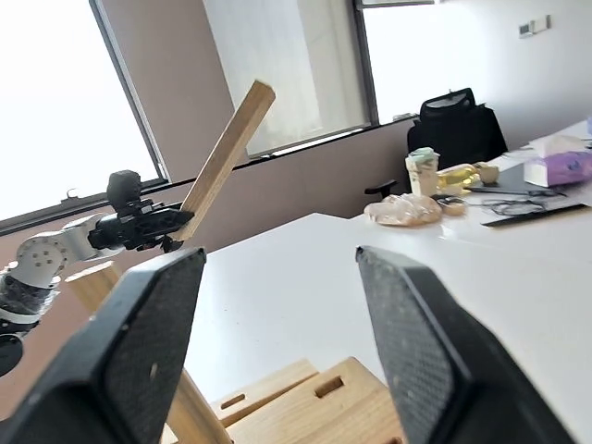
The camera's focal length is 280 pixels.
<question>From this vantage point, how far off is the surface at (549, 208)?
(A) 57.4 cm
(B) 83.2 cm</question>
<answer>(A) 57.4 cm</answer>
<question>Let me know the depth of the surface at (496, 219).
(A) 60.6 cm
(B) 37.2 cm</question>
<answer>(A) 60.6 cm</answer>
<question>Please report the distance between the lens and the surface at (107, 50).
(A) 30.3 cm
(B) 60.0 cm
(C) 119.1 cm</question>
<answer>(C) 119.1 cm</answer>
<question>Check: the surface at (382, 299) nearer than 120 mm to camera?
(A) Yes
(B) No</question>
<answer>(A) Yes</answer>
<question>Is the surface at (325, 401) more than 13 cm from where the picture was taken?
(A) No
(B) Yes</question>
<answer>(B) Yes</answer>
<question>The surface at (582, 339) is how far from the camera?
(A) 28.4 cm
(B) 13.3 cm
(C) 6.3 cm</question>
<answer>(A) 28.4 cm</answer>
